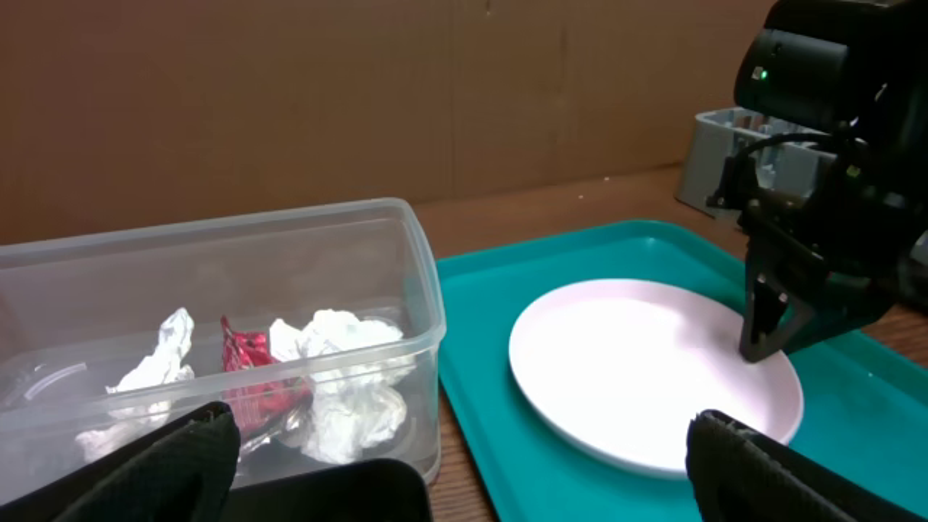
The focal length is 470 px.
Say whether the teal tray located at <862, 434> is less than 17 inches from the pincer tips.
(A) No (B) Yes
B
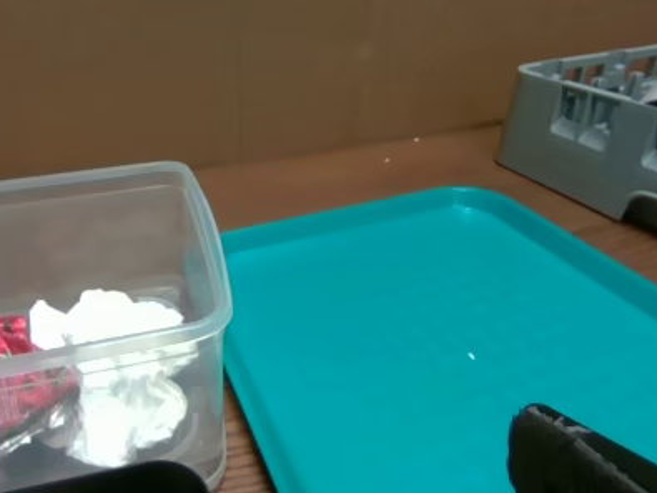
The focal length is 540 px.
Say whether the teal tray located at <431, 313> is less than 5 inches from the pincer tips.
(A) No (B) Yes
A
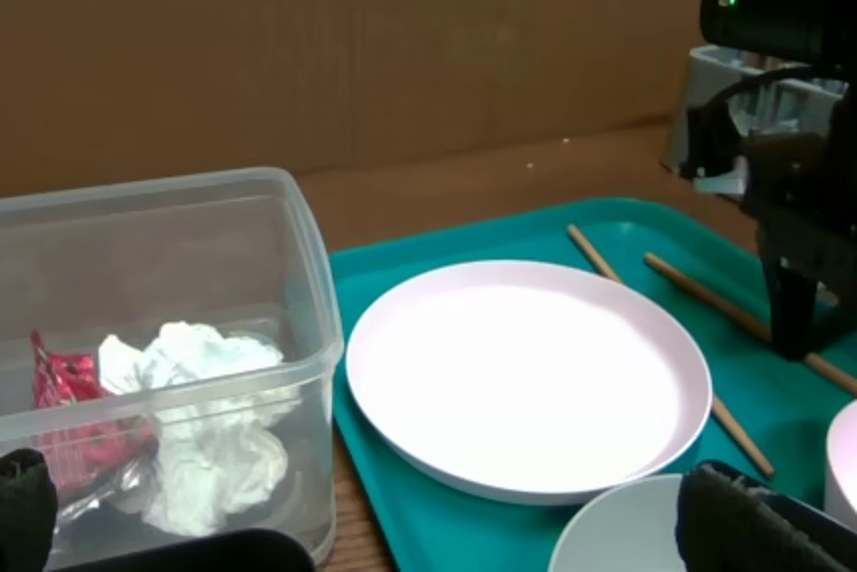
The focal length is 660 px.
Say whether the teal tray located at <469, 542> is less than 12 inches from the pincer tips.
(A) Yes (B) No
A
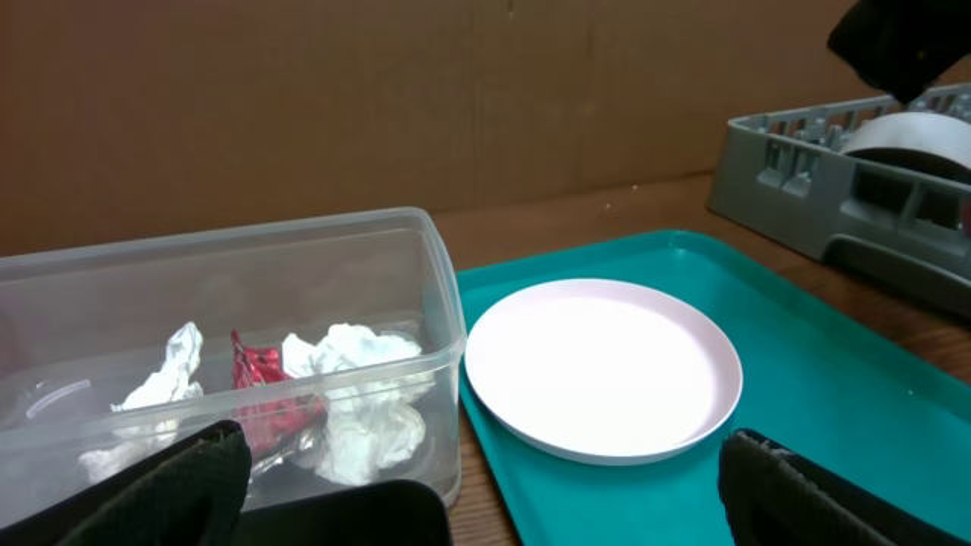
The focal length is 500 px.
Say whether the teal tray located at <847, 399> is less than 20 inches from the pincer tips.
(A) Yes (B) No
A
